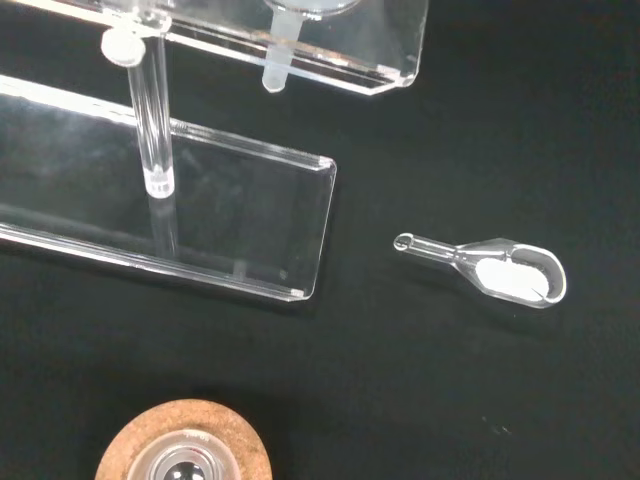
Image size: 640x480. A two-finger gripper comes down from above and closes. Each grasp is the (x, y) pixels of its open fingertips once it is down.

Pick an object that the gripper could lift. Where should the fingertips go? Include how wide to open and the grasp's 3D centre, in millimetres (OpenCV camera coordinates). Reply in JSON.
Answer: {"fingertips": [[496, 305], [510, 234]], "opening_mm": 50, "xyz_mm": [110, 17, 374]}

